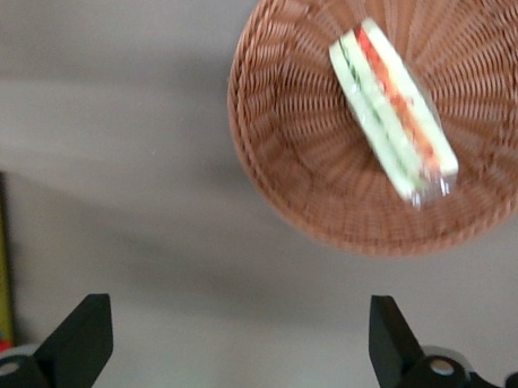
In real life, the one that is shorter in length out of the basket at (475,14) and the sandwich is the sandwich.
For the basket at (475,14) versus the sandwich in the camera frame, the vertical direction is up.
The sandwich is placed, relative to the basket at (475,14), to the left in this shot.
